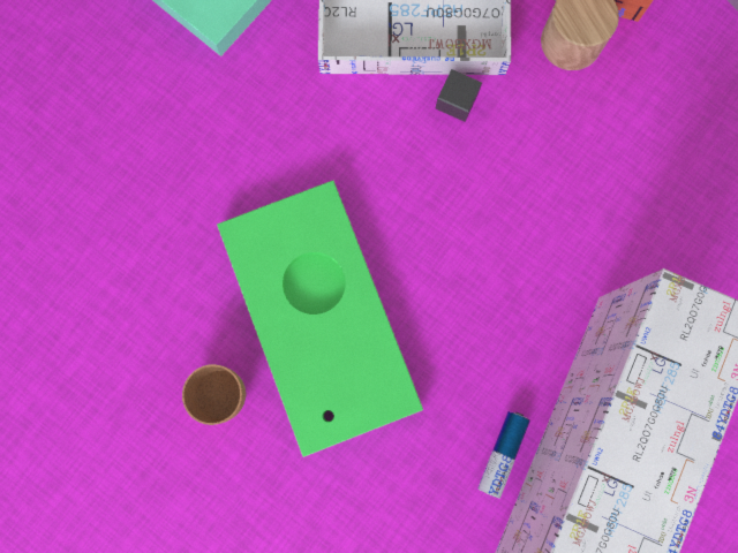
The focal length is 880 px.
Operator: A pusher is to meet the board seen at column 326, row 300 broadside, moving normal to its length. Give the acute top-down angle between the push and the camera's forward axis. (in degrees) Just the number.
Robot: 69
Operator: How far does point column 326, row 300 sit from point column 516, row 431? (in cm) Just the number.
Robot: 13.8
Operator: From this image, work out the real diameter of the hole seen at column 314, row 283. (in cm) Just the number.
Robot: 3.8
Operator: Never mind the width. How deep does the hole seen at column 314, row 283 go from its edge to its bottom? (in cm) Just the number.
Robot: 0.9
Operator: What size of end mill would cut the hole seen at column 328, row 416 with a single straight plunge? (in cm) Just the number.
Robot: 0.7
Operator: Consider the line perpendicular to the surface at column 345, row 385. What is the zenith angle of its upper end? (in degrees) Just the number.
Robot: 0
